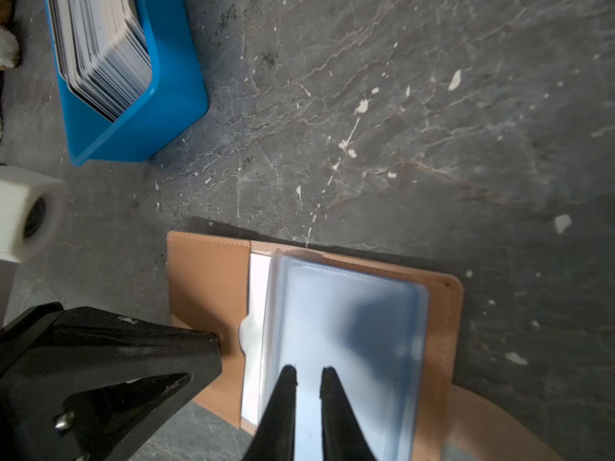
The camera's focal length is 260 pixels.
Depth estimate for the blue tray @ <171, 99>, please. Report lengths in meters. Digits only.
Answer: 0.139
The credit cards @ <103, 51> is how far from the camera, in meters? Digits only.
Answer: 0.131
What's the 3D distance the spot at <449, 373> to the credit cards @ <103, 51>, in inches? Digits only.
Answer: 8.3
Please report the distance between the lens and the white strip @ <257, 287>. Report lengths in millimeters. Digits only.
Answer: 141
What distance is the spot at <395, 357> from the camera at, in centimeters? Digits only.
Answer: 10.6
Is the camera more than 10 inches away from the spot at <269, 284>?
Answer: No
